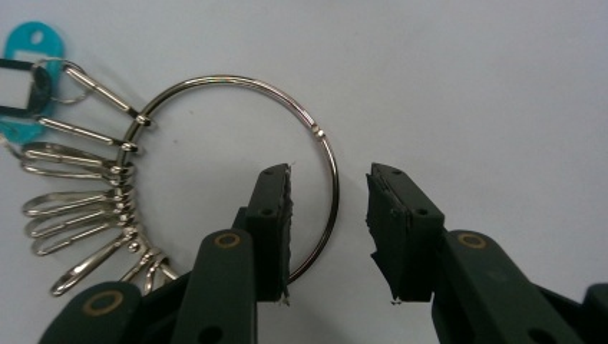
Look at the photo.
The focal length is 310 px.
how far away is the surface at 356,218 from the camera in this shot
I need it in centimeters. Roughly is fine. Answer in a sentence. The camera is separated from the surface at 356,218 by 13 cm.
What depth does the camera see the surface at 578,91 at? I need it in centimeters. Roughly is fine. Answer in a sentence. The surface at 578,91 has a depth from the camera of 13 cm.
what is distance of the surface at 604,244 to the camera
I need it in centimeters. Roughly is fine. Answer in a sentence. The z-distance from the camera to the surface at 604,244 is 13 cm.
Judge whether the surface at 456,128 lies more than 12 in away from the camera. No.
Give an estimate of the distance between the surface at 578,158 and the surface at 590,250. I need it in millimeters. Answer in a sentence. The direct distance between the surface at 578,158 and the surface at 590,250 works out to 40 mm.
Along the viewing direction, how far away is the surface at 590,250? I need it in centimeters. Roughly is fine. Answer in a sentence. The camera is separated from the surface at 590,250 by 13 cm.
